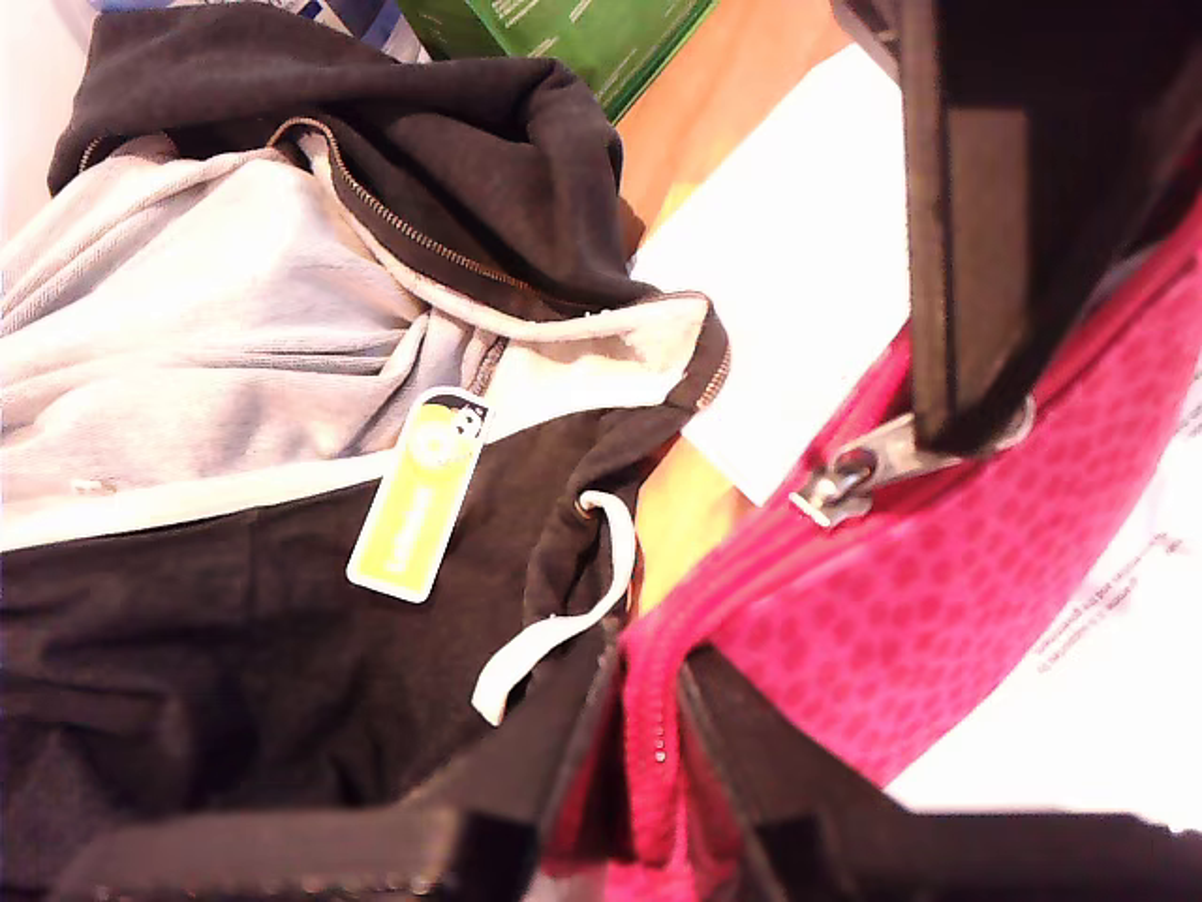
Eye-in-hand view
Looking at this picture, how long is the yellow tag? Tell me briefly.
At its longest, the yellow tag measures roughly 0.099 m.
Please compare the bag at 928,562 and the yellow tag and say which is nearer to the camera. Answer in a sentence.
Between the bag at 928,562 and the yellow tag, the one closer to the camera is the bag.
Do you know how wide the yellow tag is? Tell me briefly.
Edge to edge, the yellow tag spans 0.037 m.
